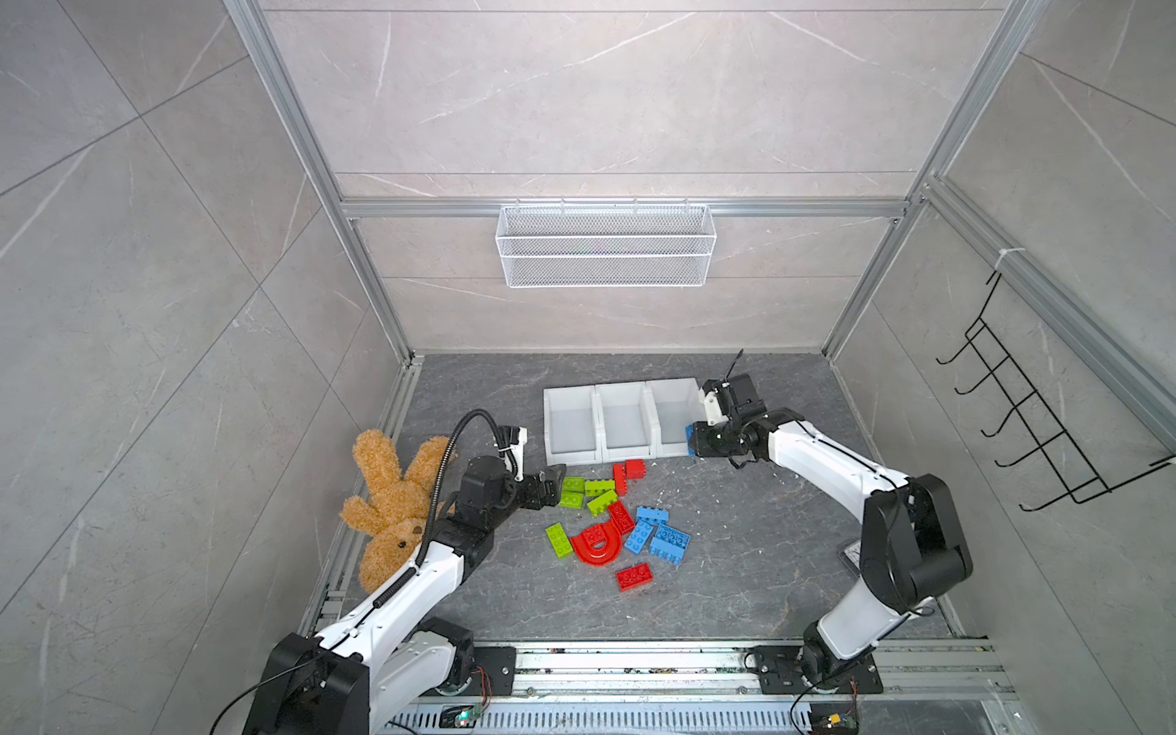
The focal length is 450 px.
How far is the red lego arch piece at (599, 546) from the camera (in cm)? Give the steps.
Real size ≈ 9.0 cm
Edge pixels: (582, 562), (616, 529)
Size in pixels = √((616 − 582)² + (562 − 529)²) = 47 px
Distance from the camera = focal length × real size ÷ size in pixels = 450 × 9.0 ÷ 47 = 86.2 cm
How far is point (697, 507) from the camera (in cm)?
94.4
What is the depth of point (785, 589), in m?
0.842
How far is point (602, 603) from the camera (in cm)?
82.4
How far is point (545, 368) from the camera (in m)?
1.201
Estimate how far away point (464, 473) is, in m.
0.630
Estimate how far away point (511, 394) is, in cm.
114.1
